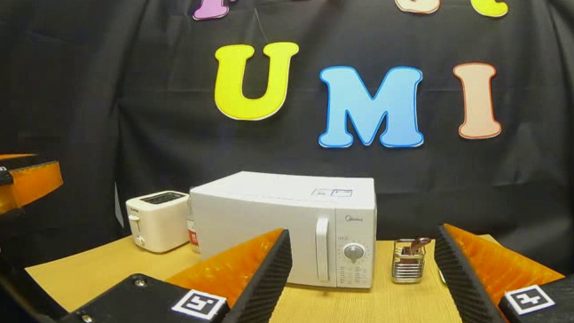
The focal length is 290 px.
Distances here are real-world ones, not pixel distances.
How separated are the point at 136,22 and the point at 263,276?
1395 millimetres

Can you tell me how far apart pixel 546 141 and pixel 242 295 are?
3.544 ft

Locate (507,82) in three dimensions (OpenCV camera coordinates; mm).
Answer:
(780, -297, 748)

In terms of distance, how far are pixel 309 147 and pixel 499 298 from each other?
893mm

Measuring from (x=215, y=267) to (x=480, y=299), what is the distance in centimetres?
11.1

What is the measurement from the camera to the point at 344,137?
0.925m

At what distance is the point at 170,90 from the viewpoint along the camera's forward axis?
107.3cm

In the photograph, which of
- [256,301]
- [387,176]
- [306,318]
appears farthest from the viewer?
[387,176]

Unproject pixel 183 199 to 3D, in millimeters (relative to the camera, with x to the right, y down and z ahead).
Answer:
(-323, 139, 835)

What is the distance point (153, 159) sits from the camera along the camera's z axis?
3.651ft

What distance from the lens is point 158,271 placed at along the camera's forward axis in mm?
632

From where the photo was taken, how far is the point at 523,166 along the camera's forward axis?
73.9 cm

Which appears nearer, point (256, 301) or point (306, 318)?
point (256, 301)

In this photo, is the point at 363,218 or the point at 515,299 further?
the point at 363,218

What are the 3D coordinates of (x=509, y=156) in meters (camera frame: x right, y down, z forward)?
(0.757, 0.014, 0.762)

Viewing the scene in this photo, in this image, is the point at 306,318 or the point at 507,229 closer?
the point at 306,318

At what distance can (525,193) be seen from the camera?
0.737m

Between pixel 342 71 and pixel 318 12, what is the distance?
0.289 m

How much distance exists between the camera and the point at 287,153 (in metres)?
0.979

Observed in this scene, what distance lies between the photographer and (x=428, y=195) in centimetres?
86.2

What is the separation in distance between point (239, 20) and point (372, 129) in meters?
0.714

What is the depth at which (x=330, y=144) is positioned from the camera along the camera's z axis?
938mm

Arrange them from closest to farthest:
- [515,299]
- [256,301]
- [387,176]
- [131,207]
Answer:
[515,299] < [256,301] < [131,207] < [387,176]
